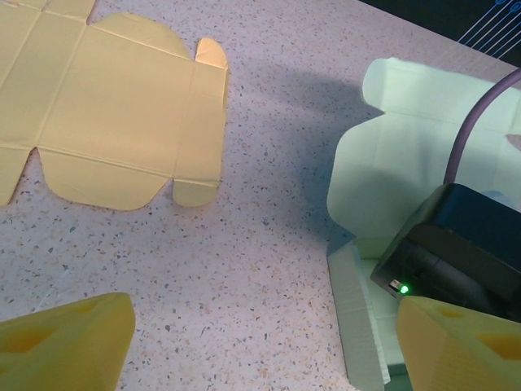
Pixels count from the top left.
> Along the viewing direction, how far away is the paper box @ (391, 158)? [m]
0.242 metres
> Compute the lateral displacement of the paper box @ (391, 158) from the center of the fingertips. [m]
Right 0.096 metres
